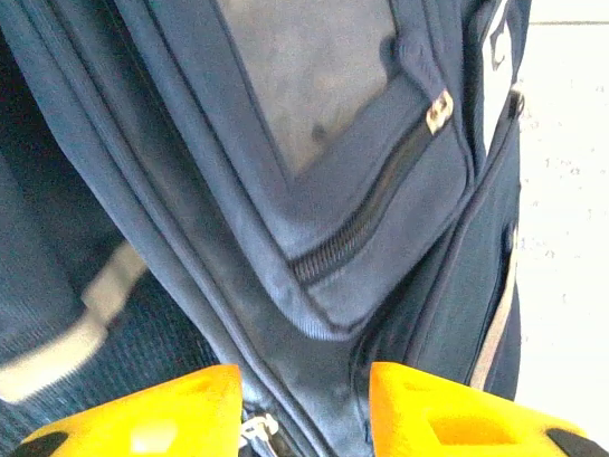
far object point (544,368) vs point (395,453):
Point (544,368)
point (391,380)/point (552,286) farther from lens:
Point (552,286)
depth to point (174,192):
10.9 cm
